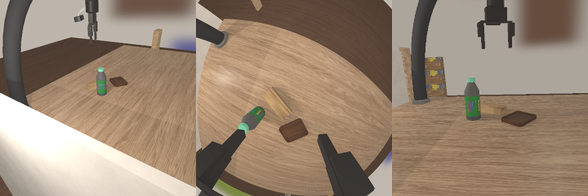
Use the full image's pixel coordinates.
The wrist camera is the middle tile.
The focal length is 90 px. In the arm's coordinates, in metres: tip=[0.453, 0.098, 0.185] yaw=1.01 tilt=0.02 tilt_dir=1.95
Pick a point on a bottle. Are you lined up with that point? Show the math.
Bottle: at (252, 119)
Spot straight below the gripper: (288, 99)
Error right in the image: about -0.105 m
Error up in the image: about -0.043 m
Image right, in the arm's axes = (cos(yaw), sin(yaw)) = (cos(1.01), sin(1.01)) = (0.532, 0.847)
Image up, in the arm's axes = (-sin(yaw), cos(yaw)) = (-0.847, 0.532)
Move = error right * image right + error up * image up = -0.105 * (0.532, 0.847) + (-0.043) * (-0.847, 0.532) = (-0.019, -0.112) m
New position = tip + move = (0.453, 0.098) + (-0.019, -0.112) = (0.434, -0.014) m
Distance to move = sqrt((-0.019)^2 + (-0.112)^2) = 0.114 m
Lined up (within 0.02 m)? 0.114 >= 0.02, so no
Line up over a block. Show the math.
Block: at (277, 103)
Spot straight below the gripper: (288, 99)
Error right in the image: about -0.039 m
Error up in the image: about -0.011 m
Image right, in the arm's axes = (cos(yaw), sin(yaw)) = (cos(1.01), sin(1.01)) = (0.532, 0.847)
Image up, in the arm's axes = (-sin(yaw), cos(yaw)) = (-0.847, 0.532)
Move = error right * image right + error up * image up = -0.039 * (0.532, 0.847) + (-0.011) * (-0.847, 0.532) = (-0.011, -0.039) m
New position = tip + move = (0.453, 0.098) + (-0.011, -0.039) = (0.442, 0.059) m
Distance to move = sqrt((-0.011)^2 + (-0.039)^2) = 0.041 m
Lined up to begin with (within 0.02 m)? 0.041 >= 0.02, so no
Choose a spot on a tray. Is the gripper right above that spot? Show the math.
Tray: at (293, 130)
Spot straight below the gripper: (288, 99)
Error right in the image: about 0.025 m
Error up in the image: about -0.138 m
Image right, in the arm's axes = (cos(yaw), sin(yaw)) = (cos(1.01), sin(1.01)) = (0.532, 0.847)
Image up, in the arm's axes = (-sin(yaw), cos(yaw)) = (-0.847, 0.532)
Move = error right * image right + error up * image up = 0.025 * (0.532, 0.847) + (-0.138) * (-0.847, 0.532) = (0.130, -0.052) m
New position = tip + move = (0.453, 0.098) + (0.130, -0.052) = (0.583, 0.046) m
Distance to move = sqrt(0.130^2 + (-0.052)^2) = 0.140 m
Lined up (within 0.02 m)? 0.140 >= 0.02, so no
